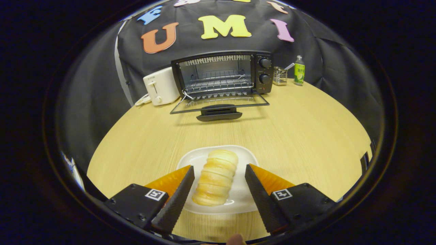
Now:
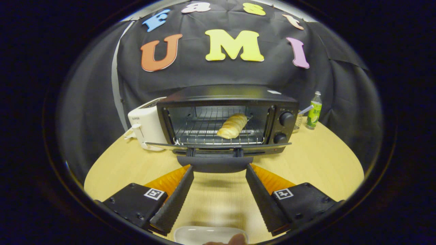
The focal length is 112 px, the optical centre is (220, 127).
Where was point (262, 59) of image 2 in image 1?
[250, 35]
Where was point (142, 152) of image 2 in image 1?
[153, 110]
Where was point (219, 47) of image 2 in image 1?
[212, 29]
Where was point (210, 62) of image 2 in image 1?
[205, 40]
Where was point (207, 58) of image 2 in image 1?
[202, 37]
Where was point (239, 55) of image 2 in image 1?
[230, 33]
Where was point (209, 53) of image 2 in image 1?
[204, 33]
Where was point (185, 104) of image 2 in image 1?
[193, 58]
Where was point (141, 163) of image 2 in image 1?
[155, 113]
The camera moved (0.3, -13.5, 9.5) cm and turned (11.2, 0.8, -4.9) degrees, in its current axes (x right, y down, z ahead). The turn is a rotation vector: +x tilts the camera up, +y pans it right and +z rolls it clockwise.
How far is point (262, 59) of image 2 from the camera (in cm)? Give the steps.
Match in image 1: (250, 35)
Lens distortion: too large to triangulate
Depth ≈ 50.4 cm
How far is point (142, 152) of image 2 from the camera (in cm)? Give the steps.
Match in image 1: (153, 110)
Lens distortion: too large to triangulate
Depth ≈ 30.7 cm
